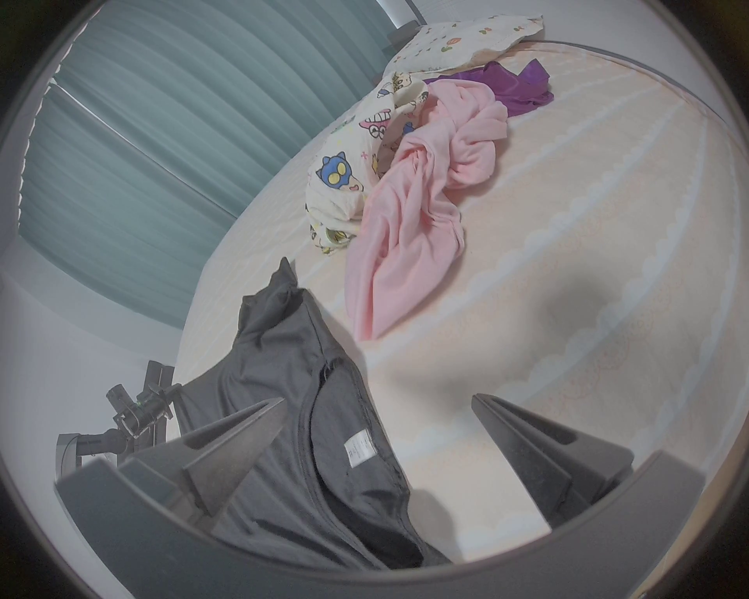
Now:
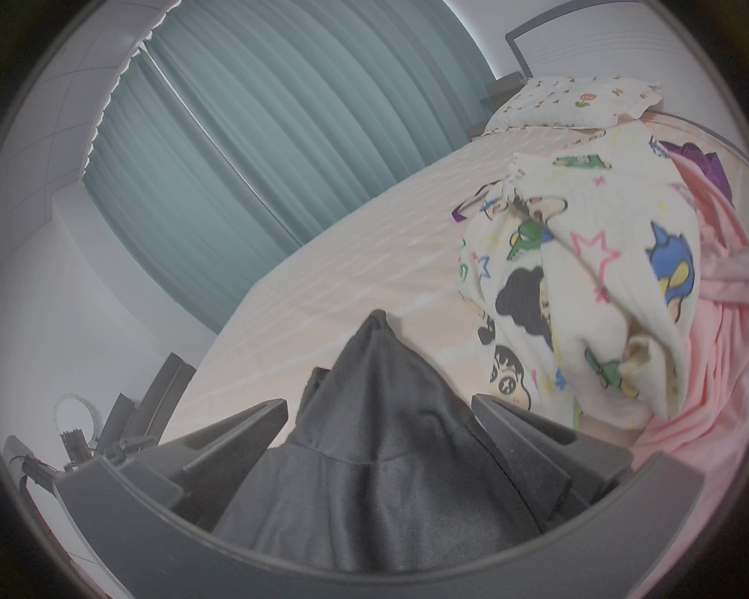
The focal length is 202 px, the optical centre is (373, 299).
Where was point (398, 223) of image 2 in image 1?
[300, 179]
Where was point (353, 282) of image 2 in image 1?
[272, 226]
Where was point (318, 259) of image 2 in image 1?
[251, 221]
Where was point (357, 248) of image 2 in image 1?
[275, 204]
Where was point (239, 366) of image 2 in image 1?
[210, 314]
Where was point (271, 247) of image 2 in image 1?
[210, 225]
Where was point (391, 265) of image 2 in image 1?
[291, 208]
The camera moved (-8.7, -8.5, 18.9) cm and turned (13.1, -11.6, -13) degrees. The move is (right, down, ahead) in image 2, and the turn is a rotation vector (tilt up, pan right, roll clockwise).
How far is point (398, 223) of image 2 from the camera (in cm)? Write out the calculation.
In image 1: (300, 179)
Lens distortion: too large to triangulate
Depth ≈ 44.2 cm
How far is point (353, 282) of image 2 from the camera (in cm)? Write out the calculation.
In image 1: (272, 226)
Lens distortion: too large to triangulate
Depth ≈ 35.1 cm
